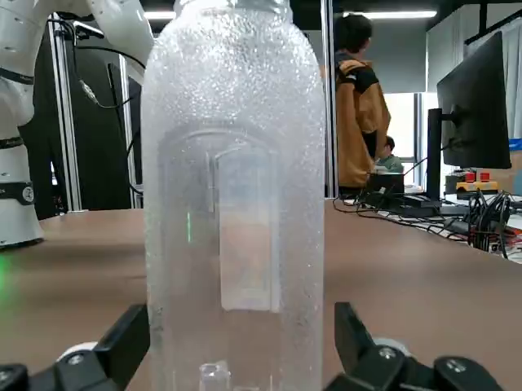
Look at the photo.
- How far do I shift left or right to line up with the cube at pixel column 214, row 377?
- Left by 0.011 m.
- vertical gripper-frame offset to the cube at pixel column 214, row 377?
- Down by 0.018 m.
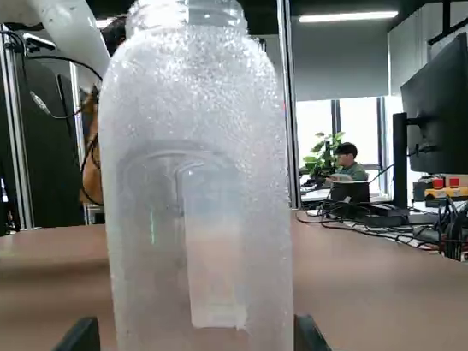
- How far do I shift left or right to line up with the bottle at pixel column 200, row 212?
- Right by 0.002 m.
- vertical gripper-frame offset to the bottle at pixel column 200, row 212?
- Up by 0.054 m.
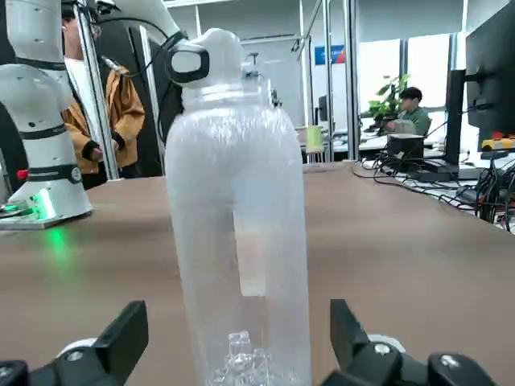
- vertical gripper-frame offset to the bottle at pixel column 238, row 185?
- Up by 0.057 m.
